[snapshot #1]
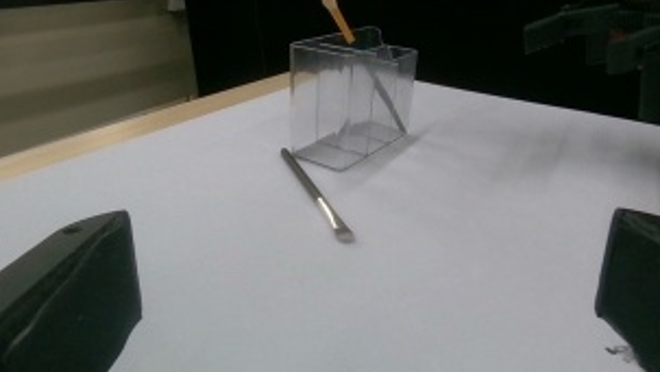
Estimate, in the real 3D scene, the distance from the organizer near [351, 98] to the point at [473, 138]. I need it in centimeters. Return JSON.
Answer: {"answer_cm": 17.1}
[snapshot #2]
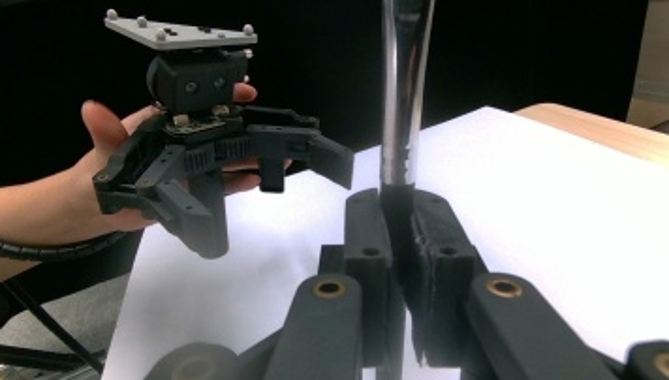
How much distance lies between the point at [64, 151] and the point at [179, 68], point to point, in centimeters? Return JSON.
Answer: {"answer_cm": 106.9}
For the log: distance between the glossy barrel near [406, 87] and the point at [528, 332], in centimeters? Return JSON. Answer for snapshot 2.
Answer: {"answer_cm": 5.3}
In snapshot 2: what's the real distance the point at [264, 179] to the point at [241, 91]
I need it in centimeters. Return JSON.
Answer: {"answer_cm": 6.1}
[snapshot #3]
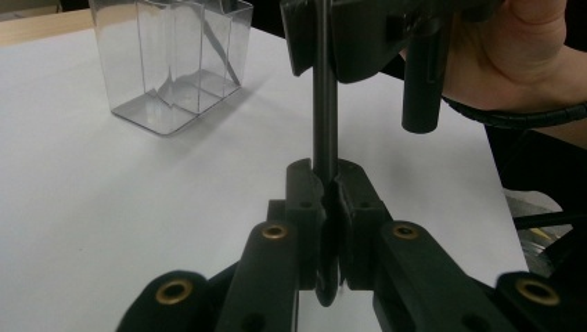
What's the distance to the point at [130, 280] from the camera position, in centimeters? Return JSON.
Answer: {"answer_cm": 15.3}
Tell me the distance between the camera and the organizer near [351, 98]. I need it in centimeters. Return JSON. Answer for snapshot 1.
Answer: {"answer_cm": 38.6}
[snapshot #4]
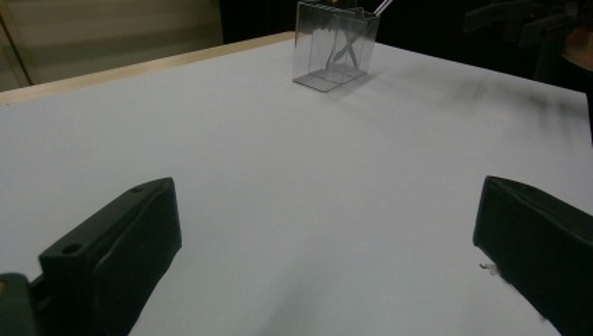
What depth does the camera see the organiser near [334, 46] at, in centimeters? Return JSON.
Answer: {"answer_cm": 37.2}
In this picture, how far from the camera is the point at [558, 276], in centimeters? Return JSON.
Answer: {"answer_cm": 7.1}
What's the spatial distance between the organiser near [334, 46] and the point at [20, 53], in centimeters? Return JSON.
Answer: {"answer_cm": 135.2}
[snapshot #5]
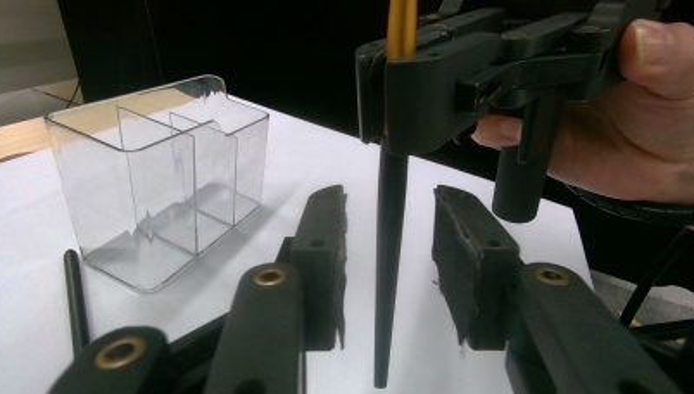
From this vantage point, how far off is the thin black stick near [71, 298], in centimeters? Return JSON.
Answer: {"answer_cm": 21.8}
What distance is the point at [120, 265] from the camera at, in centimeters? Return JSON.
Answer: {"answer_cm": 23.0}
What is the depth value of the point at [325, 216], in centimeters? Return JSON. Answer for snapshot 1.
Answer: {"answer_cm": 34.6}
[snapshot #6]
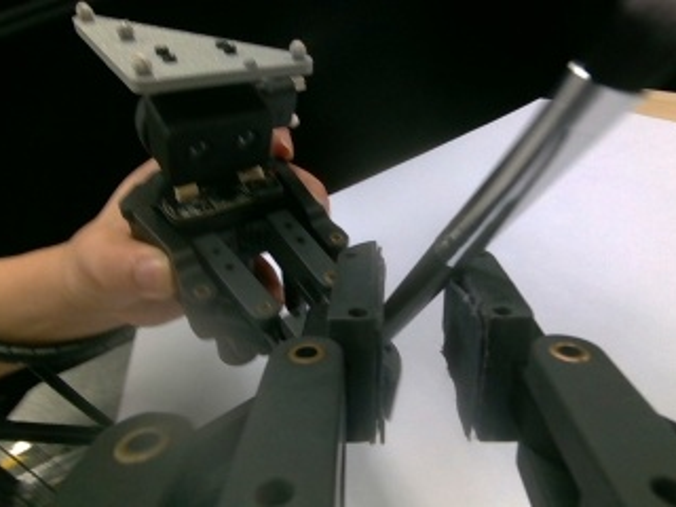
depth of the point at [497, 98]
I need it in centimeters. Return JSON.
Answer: {"answer_cm": 124.1}
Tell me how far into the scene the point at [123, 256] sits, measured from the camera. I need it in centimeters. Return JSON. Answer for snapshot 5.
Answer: {"answer_cm": 22.4}
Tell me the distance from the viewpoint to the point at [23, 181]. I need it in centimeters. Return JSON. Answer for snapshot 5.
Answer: {"answer_cm": 29.9}
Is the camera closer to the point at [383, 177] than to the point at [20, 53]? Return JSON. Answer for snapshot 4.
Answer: {"answer": true}
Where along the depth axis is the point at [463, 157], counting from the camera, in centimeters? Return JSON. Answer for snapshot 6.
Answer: {"answer_cm": 47.9}
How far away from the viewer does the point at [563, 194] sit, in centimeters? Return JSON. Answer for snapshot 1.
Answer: {"answer_cm": 39.1}
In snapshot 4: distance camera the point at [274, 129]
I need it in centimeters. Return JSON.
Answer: {"answer_cm": 31.7}
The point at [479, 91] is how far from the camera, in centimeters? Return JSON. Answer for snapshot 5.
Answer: {"answer_cm": 9.0}
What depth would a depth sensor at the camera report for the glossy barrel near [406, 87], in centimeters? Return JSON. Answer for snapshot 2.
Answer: {"answer_cm": 8.5}
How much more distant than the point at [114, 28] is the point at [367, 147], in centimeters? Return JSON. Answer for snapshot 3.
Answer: {"answer_cm": 10.3}
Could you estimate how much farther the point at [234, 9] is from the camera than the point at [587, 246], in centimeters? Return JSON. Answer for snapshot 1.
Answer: {"answer_cm": 110.3}
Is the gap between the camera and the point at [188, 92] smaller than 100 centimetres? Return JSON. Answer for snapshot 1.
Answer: {"answer": false}
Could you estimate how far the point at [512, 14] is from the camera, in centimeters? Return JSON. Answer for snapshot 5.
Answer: {"answer_cm": 14.2}
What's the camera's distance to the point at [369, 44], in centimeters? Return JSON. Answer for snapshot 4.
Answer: {"answer_cm": 44.0}
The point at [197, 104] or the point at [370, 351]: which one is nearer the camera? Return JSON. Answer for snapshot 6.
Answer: {"answer": "point at [370, 351]"}
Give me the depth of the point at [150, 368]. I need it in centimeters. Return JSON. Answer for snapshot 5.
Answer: {"answer_cm": 5.3}
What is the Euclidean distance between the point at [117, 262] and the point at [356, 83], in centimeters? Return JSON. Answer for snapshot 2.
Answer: {"answer_cm": 100.8}
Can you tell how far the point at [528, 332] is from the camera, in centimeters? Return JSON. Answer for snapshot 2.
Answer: {"answer_cm": 5.5}
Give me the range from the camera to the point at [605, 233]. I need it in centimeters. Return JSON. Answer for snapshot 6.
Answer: {"answer_cm": 29.3}
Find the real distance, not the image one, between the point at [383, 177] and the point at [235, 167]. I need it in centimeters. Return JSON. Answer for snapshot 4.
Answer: {"answer_cm": 12.9}
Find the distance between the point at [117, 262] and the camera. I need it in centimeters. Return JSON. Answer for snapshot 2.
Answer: {"answer_cm": 143.5}
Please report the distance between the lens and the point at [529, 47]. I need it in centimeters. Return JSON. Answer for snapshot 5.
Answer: {"answer_cm": 10.1}
